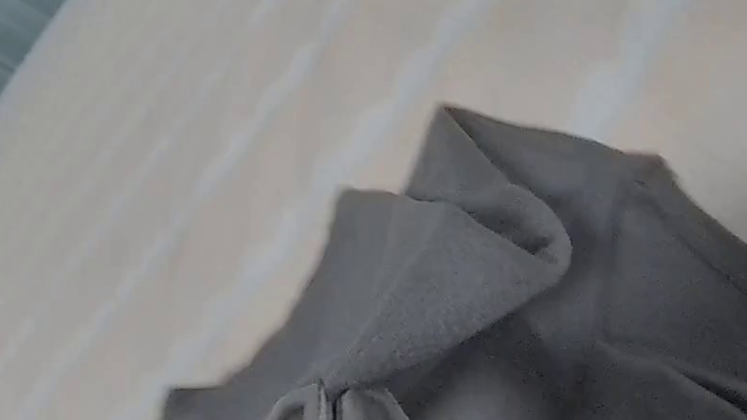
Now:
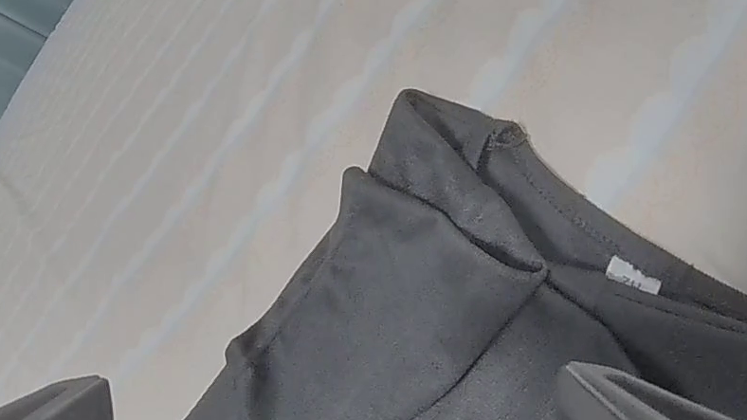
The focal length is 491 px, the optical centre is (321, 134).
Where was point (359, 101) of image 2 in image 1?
[389, 133]
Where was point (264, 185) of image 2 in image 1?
[252, 249]
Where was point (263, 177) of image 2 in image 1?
[249, 238]
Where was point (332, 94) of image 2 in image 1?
[349, 122]
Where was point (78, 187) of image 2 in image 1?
[27, 236]
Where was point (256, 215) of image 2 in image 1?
[240, 292]
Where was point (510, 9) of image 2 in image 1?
out of view
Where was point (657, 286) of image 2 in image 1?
out of view
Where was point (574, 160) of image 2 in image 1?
out of view
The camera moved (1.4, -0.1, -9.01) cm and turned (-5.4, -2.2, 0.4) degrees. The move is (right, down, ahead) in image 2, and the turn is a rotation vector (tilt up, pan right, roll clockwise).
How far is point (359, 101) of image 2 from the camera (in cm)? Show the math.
Same point in image 1: (389, 133)
Lens distortion: small
Without the rotation = (389, 133) rotated by (5.4, 2.2, -0.4) degrees = (409, 86)
Shift in x = 409 − 359 = 50 px
Pixels from centre = 409 − 321 = 88 px
Depth = (focal length × move right − pixels from centre × move ahead) / shift = (491 × 1.4 − 88 × (-9.01)) / 50 = (687.4 − (-792.88)) / 50 = 1480.28 / 50 = 29.6 cm
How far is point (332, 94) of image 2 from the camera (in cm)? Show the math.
Same point in image 1: (349, 122)
Lens distortion: small
Without the rotation = (349, 122) rotated by (5.4, 2.2, -0.4) degrees = (368, 75)
Shift in x = 368 − 332 = 36 px
Pixels from centre = 368 − 321 = 47 px
Depth = (focal length × move right − pixels from centre × move ahead) / shift = (491 × 1.4 − 47 × (-9.01)) / 36 = (687.4 − (-423.47)) / 36 = 1110.87 / 36 = 30.9 cm
